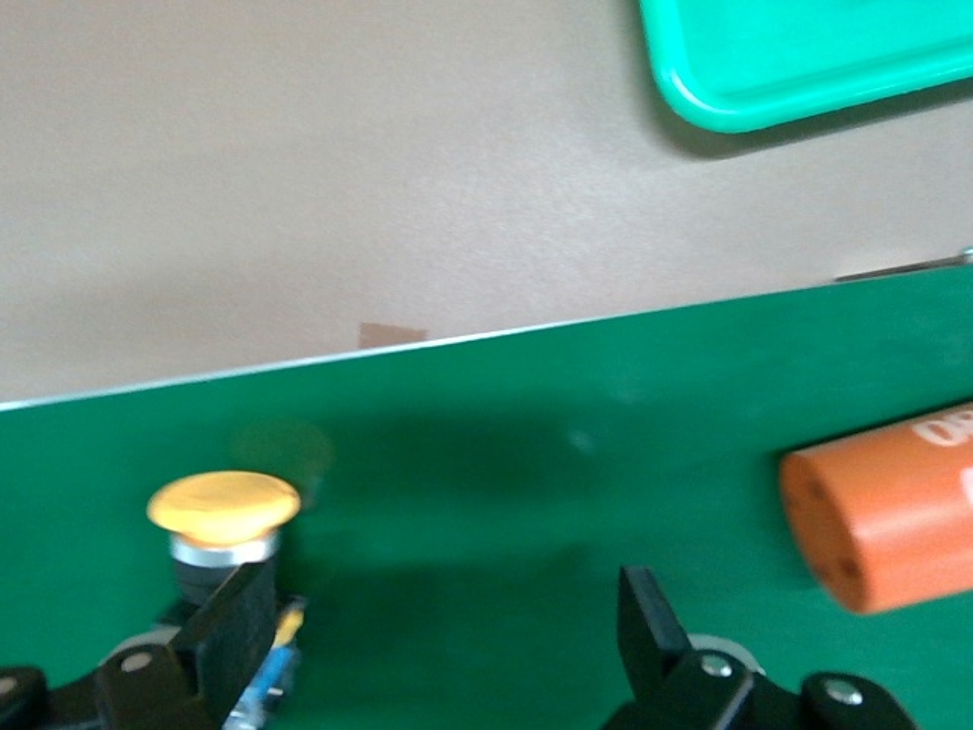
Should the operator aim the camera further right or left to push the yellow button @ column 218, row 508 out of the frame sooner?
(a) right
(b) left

(a)

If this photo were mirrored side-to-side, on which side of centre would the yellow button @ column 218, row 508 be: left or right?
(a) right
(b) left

(a)

